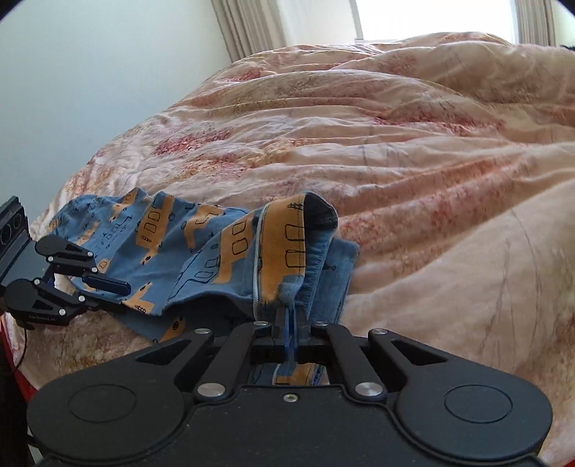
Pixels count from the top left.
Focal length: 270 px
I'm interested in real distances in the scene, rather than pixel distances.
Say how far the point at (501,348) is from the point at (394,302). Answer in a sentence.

The vector from the point at (501,348) to the point at (394,302) has a length of 3.1 inches.

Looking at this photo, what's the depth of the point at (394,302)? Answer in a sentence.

Relative to the camera, the point at (394,302) sits at a depth of 6.6 inches.

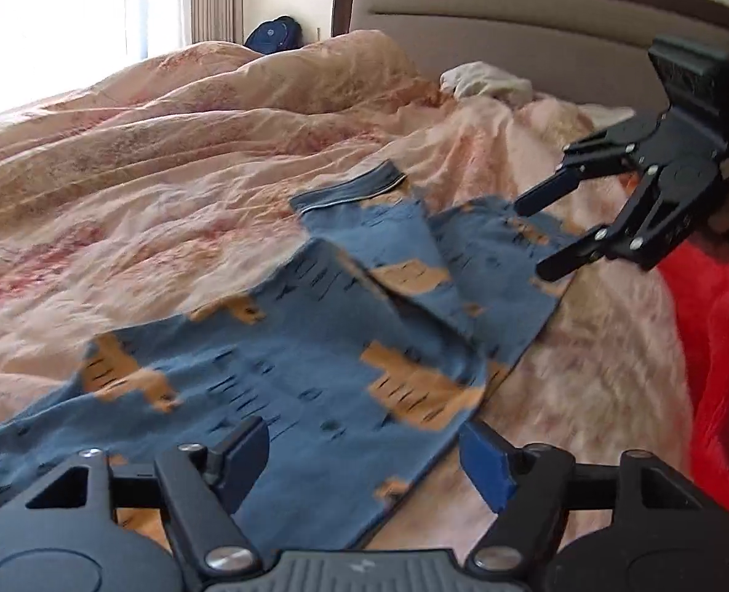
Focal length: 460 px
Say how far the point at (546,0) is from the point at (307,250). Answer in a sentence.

The vector from the point at (546,0) to the point at (307,250) has a length of 59.2 inches.

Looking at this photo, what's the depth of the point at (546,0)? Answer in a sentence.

Relative to the camera, the point at (546,0) sits at a depth of 49.1 inches.

